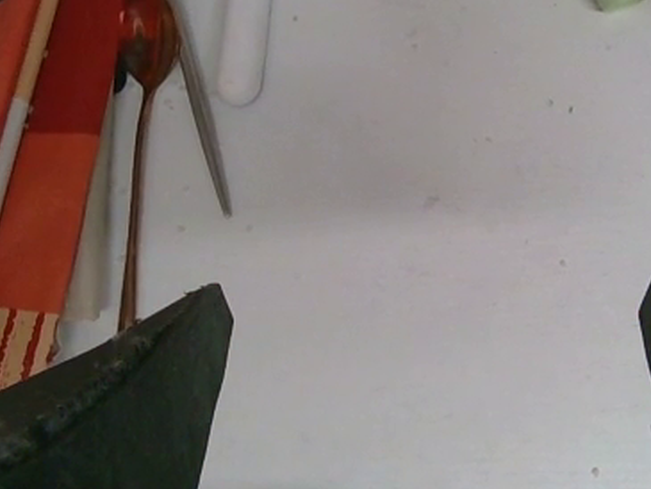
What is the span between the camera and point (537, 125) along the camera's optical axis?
1.197 feet

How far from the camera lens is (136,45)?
1.275 ft

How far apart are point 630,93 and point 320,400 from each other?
23.1 centimetres

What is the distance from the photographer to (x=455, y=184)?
36.8 cm

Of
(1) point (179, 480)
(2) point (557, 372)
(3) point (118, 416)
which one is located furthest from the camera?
(2) point (557, 372)

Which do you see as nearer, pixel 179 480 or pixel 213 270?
pixel 179 480

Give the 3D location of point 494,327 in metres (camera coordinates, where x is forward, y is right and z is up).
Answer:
(0.356, 0.087, -0.042)

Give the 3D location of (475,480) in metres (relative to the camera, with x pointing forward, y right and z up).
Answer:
(0.349, 0.074, -0.116)

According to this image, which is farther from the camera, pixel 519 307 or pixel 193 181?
pixel 193 181

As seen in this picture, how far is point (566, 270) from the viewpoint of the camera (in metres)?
0.35

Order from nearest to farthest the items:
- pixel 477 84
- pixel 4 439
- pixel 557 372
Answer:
pixel 4 439 < pixel 557 372 < pixel 477 84

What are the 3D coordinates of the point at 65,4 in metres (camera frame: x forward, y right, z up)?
(0.390, -0.144, 0.134)

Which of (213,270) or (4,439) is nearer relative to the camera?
(4,439)

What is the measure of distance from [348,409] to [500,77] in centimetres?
19.4

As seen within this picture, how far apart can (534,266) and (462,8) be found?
0.491 ft

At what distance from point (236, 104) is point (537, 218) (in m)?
0.17

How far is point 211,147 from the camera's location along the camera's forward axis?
38.6cm

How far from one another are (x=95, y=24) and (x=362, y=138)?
0.521 ft

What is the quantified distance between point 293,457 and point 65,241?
0.16 metres

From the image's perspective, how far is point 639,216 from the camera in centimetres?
35.1

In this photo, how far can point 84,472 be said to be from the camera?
0.291ft

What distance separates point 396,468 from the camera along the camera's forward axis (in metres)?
0.35

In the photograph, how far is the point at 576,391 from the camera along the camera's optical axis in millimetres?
346
